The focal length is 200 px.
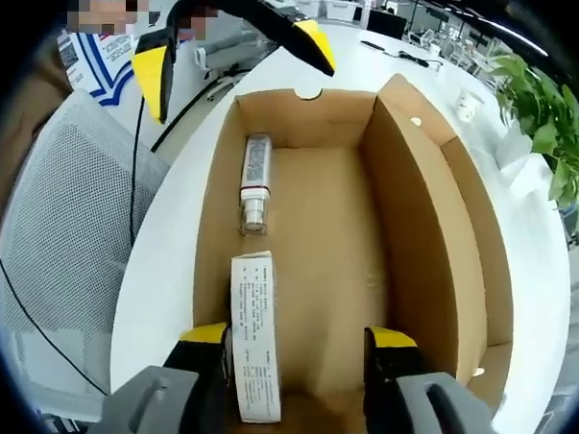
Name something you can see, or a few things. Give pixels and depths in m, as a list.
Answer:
- slim white printed carton (253, 332): 0.106 m
- small silver bottle (254, 183): 0.196 m

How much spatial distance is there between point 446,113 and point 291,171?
430 mm

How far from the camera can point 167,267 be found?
0.19 m

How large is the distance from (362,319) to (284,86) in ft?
1.31

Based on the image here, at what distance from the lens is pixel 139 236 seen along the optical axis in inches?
8.18

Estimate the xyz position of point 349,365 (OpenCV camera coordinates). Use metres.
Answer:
(0.054, 0.133, 0.141)

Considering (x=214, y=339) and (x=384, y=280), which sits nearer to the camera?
(x=214, y=339)

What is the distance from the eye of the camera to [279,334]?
0.517 ft

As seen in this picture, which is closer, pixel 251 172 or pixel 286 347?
pixel 286 347

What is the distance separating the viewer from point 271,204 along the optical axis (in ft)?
0.71

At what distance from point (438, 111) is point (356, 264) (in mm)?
226

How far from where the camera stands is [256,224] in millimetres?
189

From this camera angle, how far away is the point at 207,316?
10.8 centimetres

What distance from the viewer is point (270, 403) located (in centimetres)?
8.3

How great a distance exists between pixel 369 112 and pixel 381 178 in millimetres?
78

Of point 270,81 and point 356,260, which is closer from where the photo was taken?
point 356,260

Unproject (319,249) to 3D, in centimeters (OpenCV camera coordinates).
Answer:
(2.9, 3.1, 19.4)

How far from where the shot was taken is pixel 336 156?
247mm
